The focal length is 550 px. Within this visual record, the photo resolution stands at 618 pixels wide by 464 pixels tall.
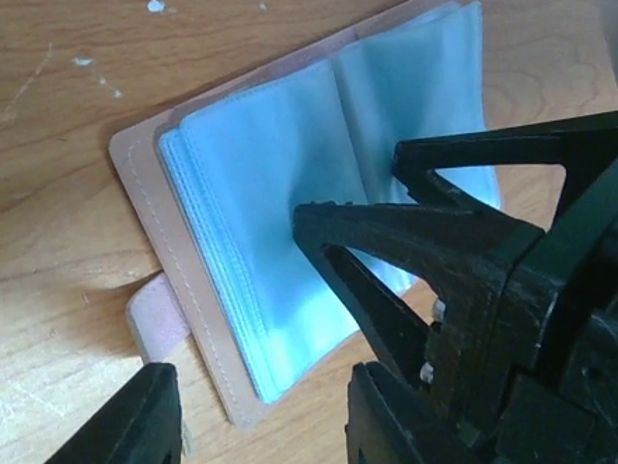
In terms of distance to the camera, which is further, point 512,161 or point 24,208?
point 512,161

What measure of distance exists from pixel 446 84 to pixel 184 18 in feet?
0.360

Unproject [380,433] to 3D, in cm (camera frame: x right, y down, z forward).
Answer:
(1.0, 2.8, 7.9)

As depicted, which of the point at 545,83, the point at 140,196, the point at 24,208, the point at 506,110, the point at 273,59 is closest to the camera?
the point at 24,208

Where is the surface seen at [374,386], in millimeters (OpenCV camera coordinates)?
(10, 23, 85)

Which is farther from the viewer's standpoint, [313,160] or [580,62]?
[580,62]

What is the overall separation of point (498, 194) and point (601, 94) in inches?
4.86

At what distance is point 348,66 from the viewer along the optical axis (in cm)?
18.7

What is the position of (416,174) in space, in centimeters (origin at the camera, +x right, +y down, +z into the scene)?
(3.9, -2.1, 20.5)

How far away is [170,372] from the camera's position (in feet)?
0.301

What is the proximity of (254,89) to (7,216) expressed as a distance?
80mm

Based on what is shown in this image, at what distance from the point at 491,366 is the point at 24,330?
0.111m

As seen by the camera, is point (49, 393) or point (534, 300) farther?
point (49, 393)

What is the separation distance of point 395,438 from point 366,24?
164mm

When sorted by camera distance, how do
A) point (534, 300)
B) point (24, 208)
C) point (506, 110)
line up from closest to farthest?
point (534, 300), point (24, 208), point (506, 110)

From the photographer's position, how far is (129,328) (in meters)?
0.154

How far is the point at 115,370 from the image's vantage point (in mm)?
152

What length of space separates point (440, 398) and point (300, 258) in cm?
6.9

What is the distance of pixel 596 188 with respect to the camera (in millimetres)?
131

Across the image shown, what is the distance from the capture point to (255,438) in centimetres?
18.9

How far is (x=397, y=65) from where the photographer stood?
20.0cm

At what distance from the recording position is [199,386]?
0.564ft

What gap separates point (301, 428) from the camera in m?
0.204
